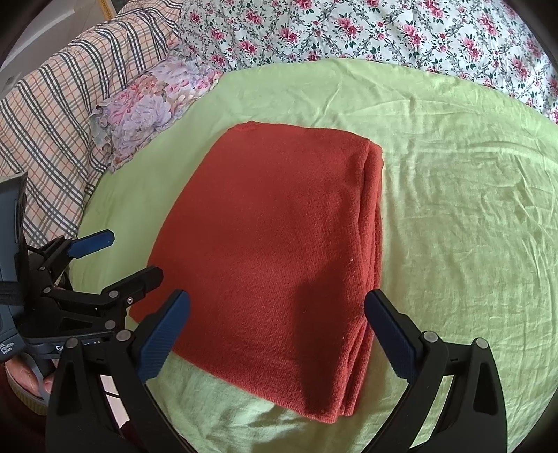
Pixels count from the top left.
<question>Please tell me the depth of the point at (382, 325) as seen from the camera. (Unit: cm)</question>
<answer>8.6 cm</answer>
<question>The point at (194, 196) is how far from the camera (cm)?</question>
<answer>24.1 cm</answer>
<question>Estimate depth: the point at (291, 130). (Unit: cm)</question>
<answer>28.0 cm</answer>
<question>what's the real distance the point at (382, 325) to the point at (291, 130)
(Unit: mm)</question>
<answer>271 mm</answer>
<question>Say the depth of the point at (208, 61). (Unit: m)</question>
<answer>0.529 m</answer>
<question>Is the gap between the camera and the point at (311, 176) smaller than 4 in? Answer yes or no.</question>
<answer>No</answer>
